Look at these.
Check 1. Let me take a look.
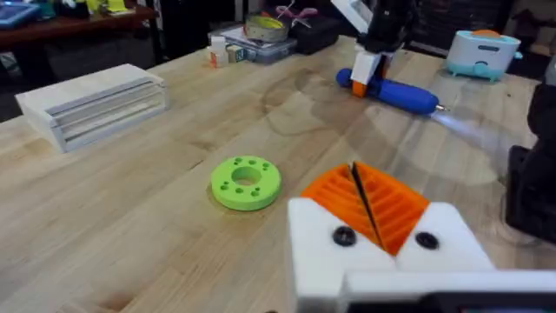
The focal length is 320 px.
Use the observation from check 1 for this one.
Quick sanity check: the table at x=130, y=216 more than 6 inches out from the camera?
yes
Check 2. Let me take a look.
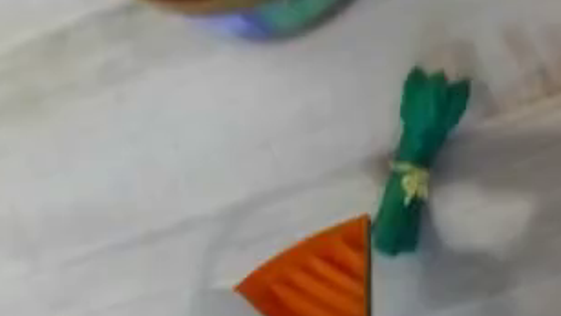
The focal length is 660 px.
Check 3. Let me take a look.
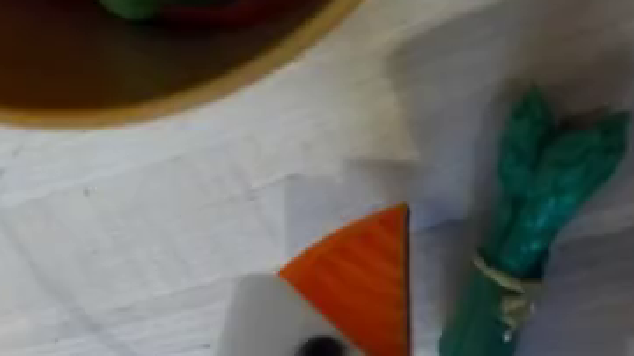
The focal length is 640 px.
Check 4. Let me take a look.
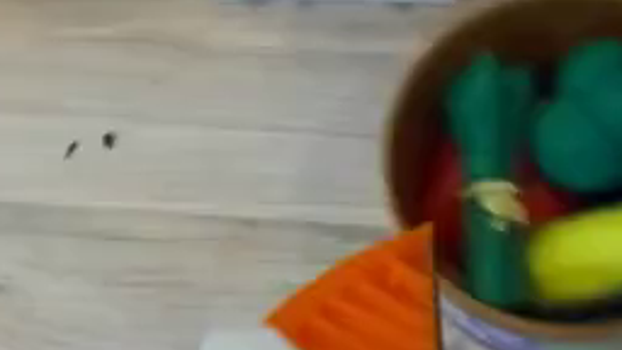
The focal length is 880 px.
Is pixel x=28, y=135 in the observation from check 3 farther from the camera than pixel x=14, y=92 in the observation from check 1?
no
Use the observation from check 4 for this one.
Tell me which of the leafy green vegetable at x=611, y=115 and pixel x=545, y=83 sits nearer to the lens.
the leafy green vegetable at x=611, y=115
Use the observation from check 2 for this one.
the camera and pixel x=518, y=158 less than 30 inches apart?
yes
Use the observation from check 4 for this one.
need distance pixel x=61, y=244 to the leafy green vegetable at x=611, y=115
around 10.6 inches
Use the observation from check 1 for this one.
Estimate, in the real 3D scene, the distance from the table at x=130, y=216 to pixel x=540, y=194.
around 19.6 inches
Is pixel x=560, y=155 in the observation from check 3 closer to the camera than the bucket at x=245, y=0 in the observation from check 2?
yes
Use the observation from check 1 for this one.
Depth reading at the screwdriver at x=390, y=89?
around 23.6 inches
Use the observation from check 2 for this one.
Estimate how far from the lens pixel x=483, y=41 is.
around 13.8 inches
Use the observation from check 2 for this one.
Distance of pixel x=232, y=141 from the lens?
around 15.5 inches
